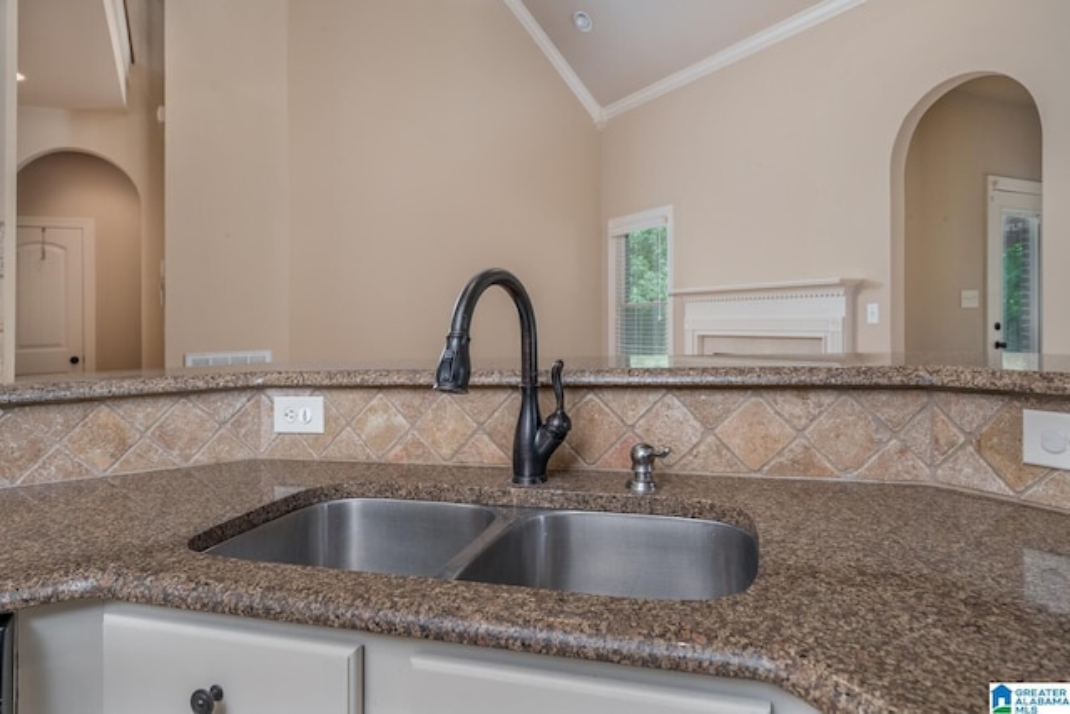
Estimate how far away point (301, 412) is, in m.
1.399
